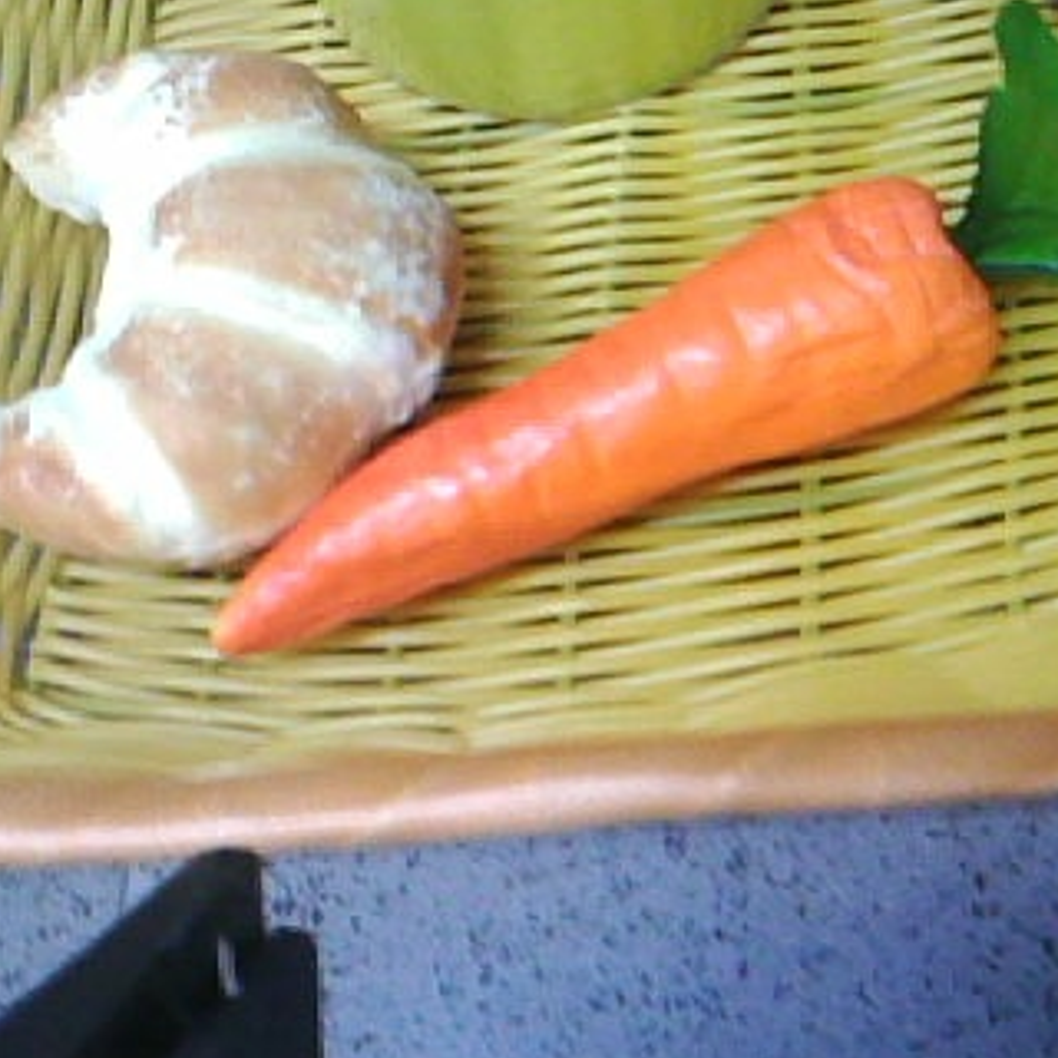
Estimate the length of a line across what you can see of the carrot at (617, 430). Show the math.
Actual span ≈ 13.8 cm
Endpoints: (213, 632), (964, 257)
Span in pixels = √((964 − 213)² + (632 − 257)²) = 839 px
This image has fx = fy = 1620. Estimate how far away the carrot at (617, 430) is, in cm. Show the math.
Distance = focal length × actual span / span in pixels = 1620 × 13.8 / 839 = 26.6 cm
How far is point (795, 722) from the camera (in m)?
0.22
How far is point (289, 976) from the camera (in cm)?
11.0
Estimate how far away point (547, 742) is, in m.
0.22
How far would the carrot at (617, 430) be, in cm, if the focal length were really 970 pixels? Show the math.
Distance = focal length × actual span / span in pixels = 970 × 13.8 / 839 = 16.0 cm
